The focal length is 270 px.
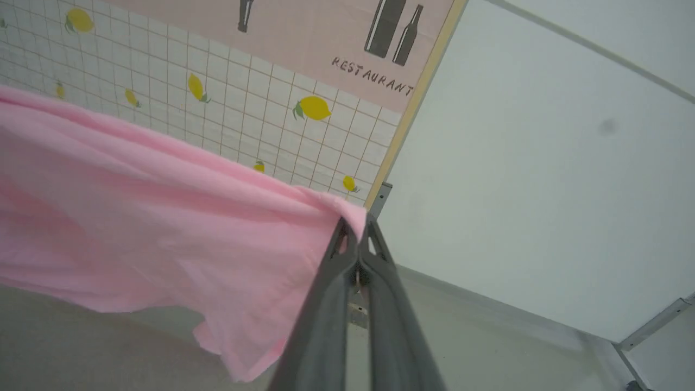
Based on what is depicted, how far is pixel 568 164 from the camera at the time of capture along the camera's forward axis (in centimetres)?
72.6

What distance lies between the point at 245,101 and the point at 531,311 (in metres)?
1.180

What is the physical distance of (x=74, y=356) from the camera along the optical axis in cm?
27.3

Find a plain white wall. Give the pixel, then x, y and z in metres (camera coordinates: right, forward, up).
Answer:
[543,190], at (0.564, 0.769, 0.011)

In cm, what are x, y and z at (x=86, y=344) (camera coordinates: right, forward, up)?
(-29.8, 29.0, -17.0)

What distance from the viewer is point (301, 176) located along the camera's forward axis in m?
0.674

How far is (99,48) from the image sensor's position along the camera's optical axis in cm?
59.7

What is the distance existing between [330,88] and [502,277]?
0.852m

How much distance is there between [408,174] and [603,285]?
2.567 feet

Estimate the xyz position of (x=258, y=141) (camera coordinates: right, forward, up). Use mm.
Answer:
(-217, 650, 128)

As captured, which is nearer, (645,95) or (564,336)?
(645,95)

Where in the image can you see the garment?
(136, 207)

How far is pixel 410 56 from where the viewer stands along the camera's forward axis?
523 millimetres

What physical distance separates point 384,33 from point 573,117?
0.543 m

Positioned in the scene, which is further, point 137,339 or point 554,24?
point 554,24

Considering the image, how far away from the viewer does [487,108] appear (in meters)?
0.695

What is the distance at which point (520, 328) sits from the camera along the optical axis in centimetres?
101.0

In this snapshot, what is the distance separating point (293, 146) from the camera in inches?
25.30

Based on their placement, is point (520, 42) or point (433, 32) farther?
point (520, 42)
